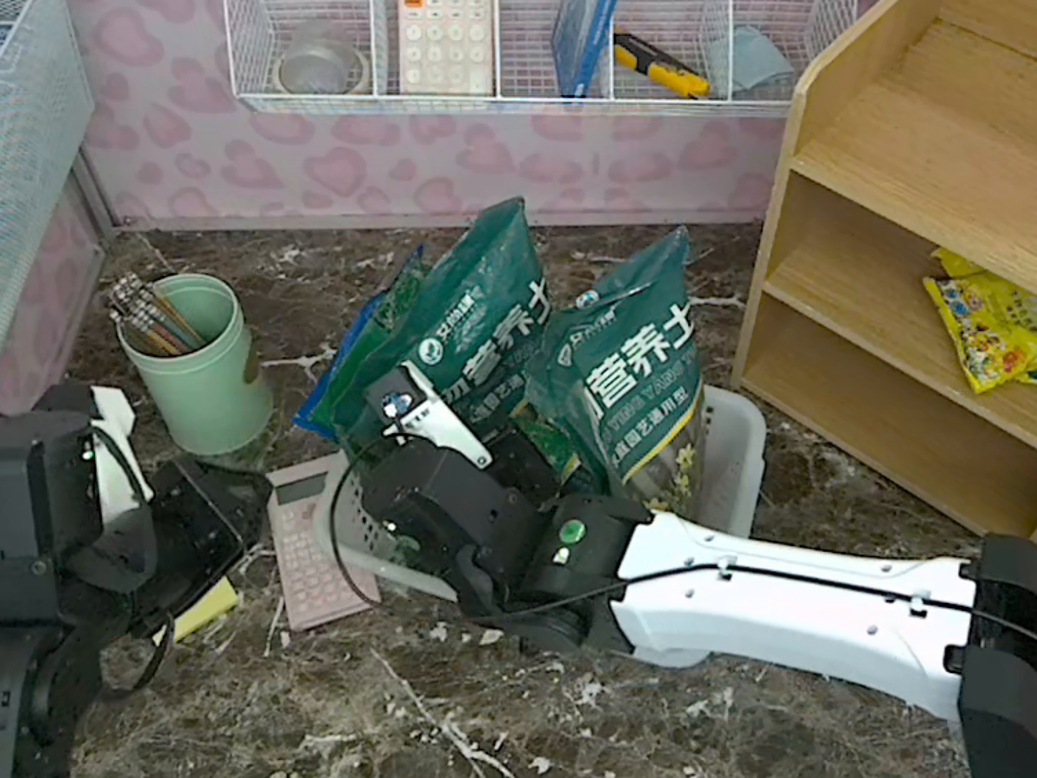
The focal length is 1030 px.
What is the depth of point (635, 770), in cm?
83.8
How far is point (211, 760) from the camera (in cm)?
84.7
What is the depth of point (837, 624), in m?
0.510
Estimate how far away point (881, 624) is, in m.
0.489
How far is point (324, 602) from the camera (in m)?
0.914
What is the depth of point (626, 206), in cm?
127.1
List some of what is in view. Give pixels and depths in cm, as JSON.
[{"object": "coloured pencils in cup", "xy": [156, 322], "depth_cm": 93.1}, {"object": "wooden shelf unit", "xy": [1012, 204], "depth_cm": 79.5}, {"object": "mint green pen cup", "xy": [218, 399], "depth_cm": 97.4}, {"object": "yellow fertilizer packet", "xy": [1003, 334], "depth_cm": 86.4}]
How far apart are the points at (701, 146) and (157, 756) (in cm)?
82.1
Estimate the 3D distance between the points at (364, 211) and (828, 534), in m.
0.660
